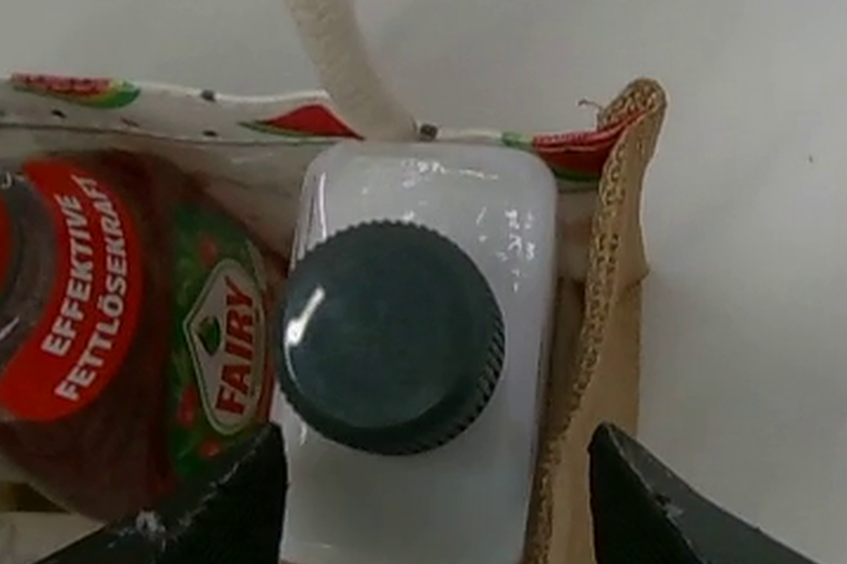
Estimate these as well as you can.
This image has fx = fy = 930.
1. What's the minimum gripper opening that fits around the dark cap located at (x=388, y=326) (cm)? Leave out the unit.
3.5
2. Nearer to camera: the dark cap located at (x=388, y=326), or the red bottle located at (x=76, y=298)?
dark cap
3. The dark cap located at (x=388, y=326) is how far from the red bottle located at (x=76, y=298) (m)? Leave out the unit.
0.065
